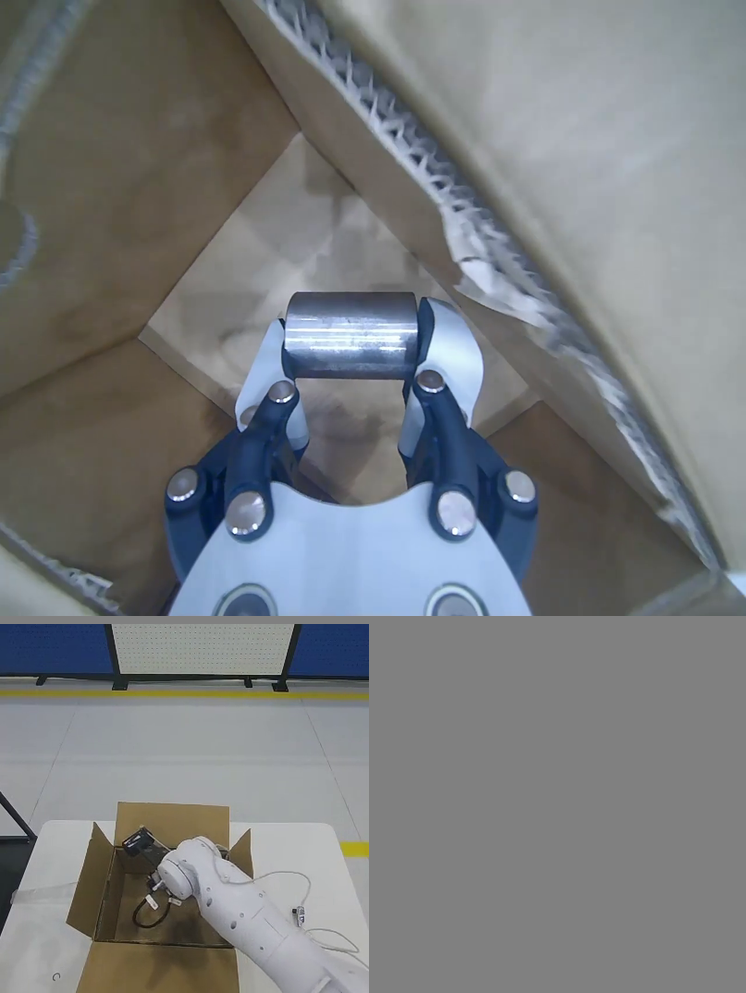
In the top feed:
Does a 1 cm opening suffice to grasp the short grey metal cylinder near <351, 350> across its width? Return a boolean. False
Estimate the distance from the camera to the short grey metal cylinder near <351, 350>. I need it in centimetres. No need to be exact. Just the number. 11
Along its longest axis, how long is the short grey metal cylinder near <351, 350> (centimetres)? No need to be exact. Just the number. 5
